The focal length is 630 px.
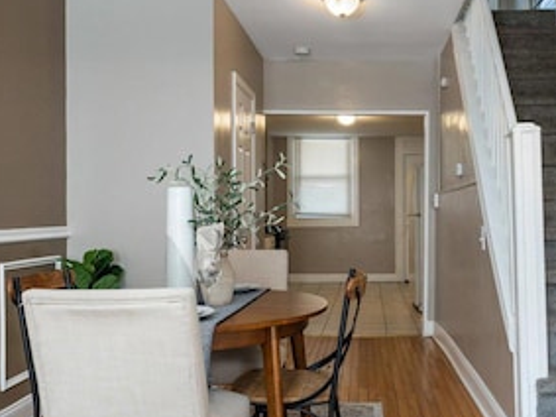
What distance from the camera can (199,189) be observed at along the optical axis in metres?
2.83

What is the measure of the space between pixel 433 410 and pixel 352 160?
663cm

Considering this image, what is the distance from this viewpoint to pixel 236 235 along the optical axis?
267 cm

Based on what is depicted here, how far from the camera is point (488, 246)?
3.13 metres

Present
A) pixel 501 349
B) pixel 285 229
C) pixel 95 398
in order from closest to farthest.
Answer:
pixel 95 398 → pixel 501 349 → pixel 285 229

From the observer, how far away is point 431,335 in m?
5.38

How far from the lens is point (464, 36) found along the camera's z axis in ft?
13.5

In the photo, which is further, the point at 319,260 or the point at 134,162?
the point at 319,260

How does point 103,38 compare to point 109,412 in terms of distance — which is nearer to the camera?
point 109,412

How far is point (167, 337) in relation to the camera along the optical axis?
1590 mm

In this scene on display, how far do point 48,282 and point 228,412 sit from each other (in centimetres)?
88

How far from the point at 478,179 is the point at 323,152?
21.4 feet

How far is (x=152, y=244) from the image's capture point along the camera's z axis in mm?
3758

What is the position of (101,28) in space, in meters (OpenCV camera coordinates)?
(-0.99, -1.03, 3.84)

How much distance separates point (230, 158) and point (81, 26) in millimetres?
1142

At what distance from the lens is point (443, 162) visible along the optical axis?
5.07 metres

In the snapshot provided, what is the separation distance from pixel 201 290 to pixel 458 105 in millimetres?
2502

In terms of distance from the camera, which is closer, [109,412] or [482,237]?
[109,412]

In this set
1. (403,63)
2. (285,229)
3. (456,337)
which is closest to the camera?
(456,337)

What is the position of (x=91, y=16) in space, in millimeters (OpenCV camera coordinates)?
(-1049, -1098, 3863)

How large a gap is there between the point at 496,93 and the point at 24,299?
2394mm

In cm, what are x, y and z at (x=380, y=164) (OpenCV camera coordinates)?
(162, -68, 968)

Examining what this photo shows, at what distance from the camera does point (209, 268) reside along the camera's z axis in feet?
7.99
